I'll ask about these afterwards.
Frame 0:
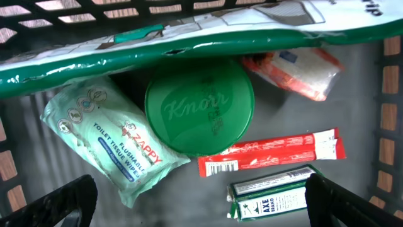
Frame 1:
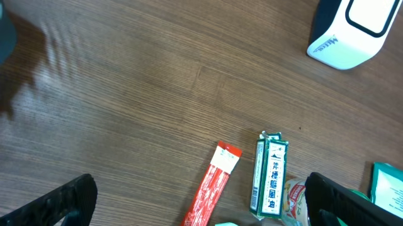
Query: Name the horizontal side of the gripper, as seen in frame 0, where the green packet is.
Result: right
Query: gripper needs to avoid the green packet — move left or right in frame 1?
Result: left
